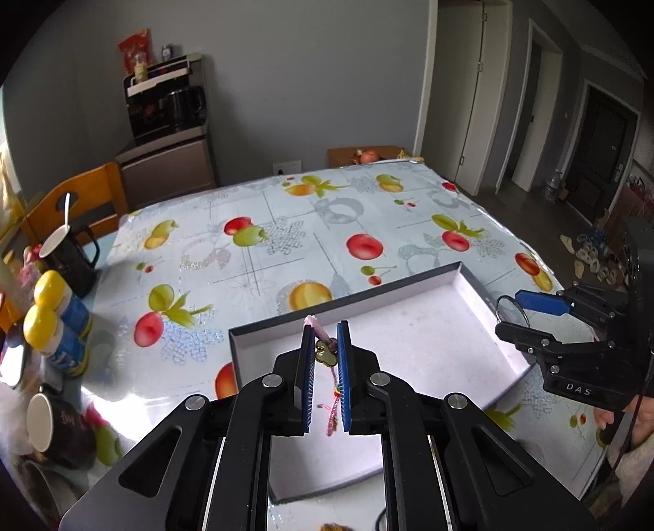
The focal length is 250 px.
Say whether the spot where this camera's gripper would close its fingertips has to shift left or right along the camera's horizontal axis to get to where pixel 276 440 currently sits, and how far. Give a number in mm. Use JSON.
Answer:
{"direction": "left", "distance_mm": 46}

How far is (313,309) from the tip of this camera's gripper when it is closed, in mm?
120

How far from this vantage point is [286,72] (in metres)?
0.950

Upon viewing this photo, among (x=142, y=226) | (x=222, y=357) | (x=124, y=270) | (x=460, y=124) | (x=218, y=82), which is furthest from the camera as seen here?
(x=460, y=124)

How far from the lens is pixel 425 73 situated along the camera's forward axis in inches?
44.11

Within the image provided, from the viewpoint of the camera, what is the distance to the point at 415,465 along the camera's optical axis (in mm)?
43

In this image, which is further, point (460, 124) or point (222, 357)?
point (460, 124)

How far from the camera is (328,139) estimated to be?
1.306 meters

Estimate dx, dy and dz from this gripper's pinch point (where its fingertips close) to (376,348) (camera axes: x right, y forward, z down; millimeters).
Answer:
(53, 126, 48)

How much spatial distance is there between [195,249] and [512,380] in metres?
0.484

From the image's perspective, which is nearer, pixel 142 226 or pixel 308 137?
pixel 142 226

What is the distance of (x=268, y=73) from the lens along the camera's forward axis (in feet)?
3.047

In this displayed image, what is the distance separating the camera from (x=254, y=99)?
1.007m

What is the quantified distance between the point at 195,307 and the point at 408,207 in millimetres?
400

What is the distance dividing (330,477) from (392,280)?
0.249 m

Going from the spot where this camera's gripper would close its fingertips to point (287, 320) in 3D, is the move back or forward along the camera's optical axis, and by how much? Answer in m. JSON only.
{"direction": "forward", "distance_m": 0.116}

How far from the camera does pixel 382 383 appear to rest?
75 millimetres

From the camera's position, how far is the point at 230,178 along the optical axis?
1.274m

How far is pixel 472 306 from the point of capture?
0.290 metres

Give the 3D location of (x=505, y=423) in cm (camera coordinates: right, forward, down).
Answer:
(19.4, 18.4, 16.7)

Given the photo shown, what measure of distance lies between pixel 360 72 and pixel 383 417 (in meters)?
1.506

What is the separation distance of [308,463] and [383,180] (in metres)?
0.535

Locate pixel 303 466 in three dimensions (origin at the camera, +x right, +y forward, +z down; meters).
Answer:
(-0.021, 0.172, 0.172)

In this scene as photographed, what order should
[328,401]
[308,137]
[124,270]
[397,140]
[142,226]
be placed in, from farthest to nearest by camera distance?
[397,140] → [308,137] → [142,226] → [124,270] → [328,401]

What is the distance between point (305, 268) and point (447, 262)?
0.213 meters

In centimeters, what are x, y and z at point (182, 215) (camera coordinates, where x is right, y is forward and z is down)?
(-29.1, 43.6, -11.0)

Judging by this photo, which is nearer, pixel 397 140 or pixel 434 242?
pixel 434 242
